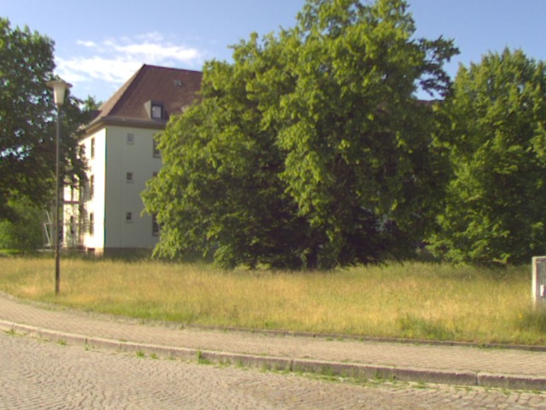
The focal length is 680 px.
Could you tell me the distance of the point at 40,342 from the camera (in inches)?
452

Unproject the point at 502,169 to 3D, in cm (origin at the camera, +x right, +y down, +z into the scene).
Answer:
(1212, -183, 3743)

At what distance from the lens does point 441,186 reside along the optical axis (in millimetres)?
26206

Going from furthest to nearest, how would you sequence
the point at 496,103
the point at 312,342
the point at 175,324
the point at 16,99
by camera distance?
the point at 16,99 > the point at 496,103 > the point at 175,324 > the point at 312,342

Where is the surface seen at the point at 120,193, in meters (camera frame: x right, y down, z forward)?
(-13.58, -1.01, 60.17)

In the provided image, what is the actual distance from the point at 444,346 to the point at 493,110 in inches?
1220

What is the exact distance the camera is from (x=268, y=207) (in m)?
31.1

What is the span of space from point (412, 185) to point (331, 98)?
4797 mm

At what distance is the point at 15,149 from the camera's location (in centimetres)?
4962

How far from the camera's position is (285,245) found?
31.1m

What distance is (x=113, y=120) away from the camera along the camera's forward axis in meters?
60.7

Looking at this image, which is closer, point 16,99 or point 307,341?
point 307,341

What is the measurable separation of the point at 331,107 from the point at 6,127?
28.9 m

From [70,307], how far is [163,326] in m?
3.55

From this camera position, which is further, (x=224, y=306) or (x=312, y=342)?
(x=224, y=306)

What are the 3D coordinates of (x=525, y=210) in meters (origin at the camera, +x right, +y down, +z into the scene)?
(14.08, 0.36, 39.67)

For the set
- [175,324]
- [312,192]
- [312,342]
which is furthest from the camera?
[312,192]

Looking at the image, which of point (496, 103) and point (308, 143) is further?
point (496, 103)

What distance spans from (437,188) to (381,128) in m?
3.80

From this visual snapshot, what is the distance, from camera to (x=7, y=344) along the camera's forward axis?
1079 centimetres

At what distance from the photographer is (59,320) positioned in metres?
13.4

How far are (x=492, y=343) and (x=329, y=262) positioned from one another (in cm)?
1901

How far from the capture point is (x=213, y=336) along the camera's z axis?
11.0 m
